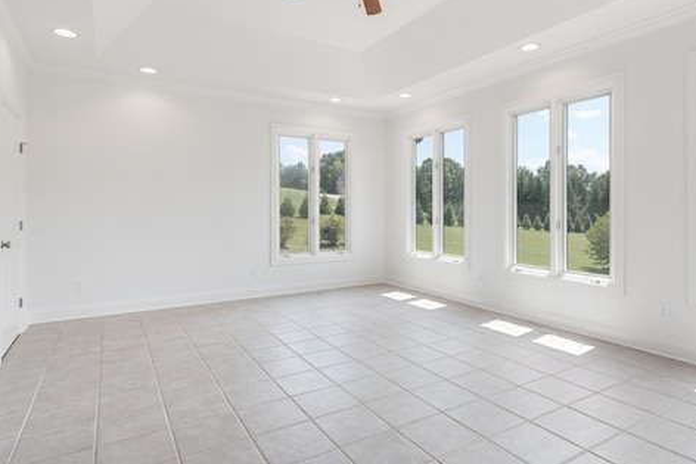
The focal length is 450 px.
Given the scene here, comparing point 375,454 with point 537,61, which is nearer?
point 375,454

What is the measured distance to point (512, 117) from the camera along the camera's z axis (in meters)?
5.01

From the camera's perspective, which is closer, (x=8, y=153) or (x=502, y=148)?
(x=8, y=153)

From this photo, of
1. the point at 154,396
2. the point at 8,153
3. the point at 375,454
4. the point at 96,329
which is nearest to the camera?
the point at 375,454

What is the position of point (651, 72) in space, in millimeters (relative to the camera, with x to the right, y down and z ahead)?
(2575, -1352, 3576)

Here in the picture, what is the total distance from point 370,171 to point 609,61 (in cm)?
385

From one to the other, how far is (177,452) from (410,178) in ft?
16.7

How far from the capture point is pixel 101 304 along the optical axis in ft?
17.5

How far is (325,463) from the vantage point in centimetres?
228

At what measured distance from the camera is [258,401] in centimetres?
301

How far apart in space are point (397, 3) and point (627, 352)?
3.68 meters

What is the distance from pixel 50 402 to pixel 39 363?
36.3 inches

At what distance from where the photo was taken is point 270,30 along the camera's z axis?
4.62m

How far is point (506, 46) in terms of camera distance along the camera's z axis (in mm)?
4055

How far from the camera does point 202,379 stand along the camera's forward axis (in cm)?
340

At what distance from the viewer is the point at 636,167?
3735 millimetres

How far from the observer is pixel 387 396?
3.02 meters

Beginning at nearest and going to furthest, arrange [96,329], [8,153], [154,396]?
[154,396]
[8,153]
[96,329]

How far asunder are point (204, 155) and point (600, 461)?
525 centimetres

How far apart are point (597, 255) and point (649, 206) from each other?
731mm

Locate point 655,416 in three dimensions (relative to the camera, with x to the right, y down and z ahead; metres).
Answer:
(1.86, 1.11, 2.63)

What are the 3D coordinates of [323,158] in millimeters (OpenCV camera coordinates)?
(-351, -1130, 6783)

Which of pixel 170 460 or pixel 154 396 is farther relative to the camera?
pixel 154 396
